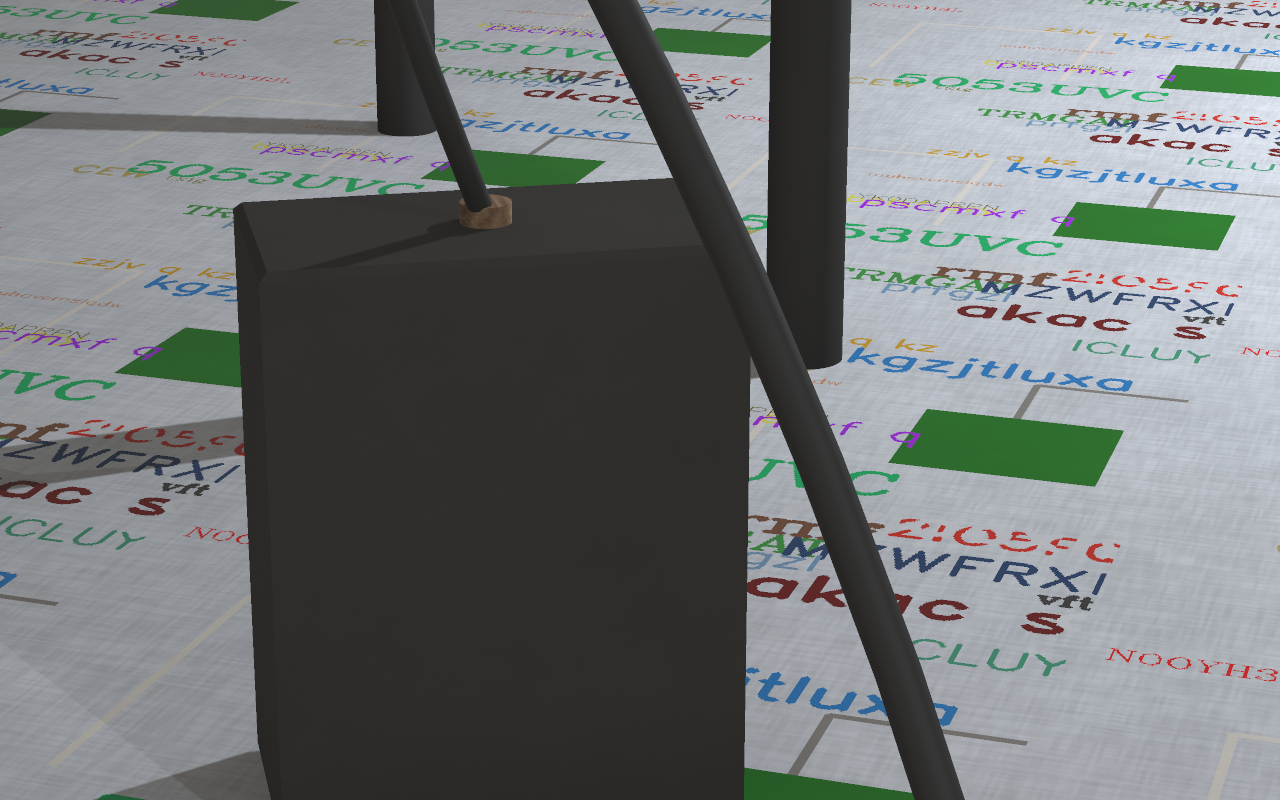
I'm trying to figure out how much farther back point (400, 121) is than point (858, 660). Any idea, in centimetres? Answer in JSON. -> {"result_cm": 56}
What's the camera depth reading for point (693, 638), in centimetres? Answer in JSON. -> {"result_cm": 69}
Could you estimate how far point (781, 299) is from the camera, in centimetres? Answer in JSON. -> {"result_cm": 103}
What's the range from the camera to point (533, 707), in centimetres? Answer in JSON. -> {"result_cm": 69}
Point (420, 180) — depth, in centimetres? Answer in JSON. -> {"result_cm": 128}
How far away does point (484, 531) sit from the point where this was shot, in centimetres? Answer in JSON. -> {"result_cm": 67}
